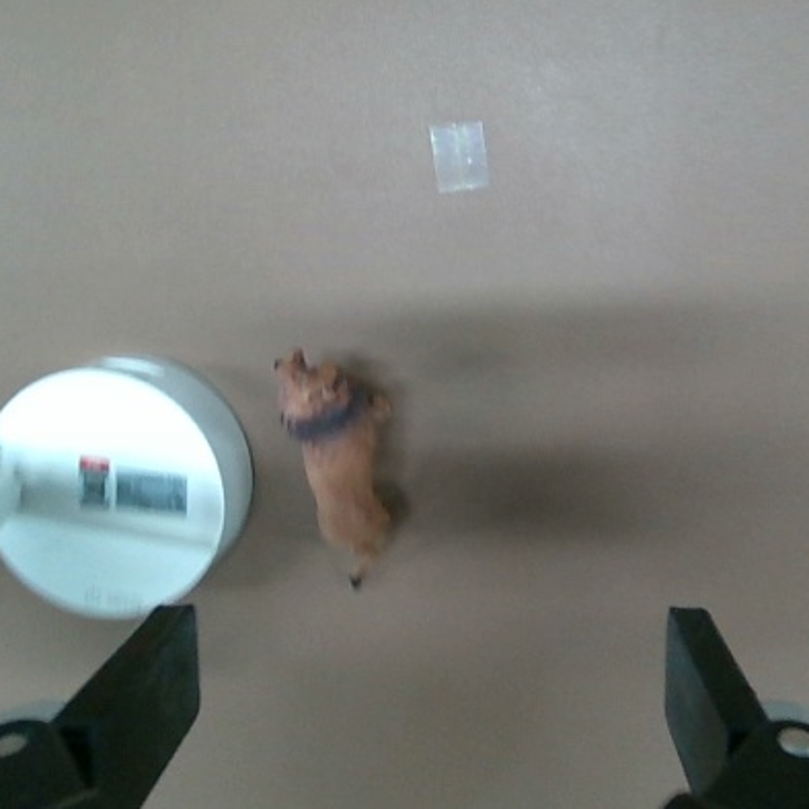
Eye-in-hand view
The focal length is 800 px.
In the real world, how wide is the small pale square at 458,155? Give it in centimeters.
2.4 centimeters.
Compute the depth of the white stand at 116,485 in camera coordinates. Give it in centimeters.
37.0 centimeters.
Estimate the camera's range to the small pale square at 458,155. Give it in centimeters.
36.1 centimeters.
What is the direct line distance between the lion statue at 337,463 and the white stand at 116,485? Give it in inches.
4.7 inches.
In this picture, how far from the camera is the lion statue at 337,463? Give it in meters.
0.331 meters.
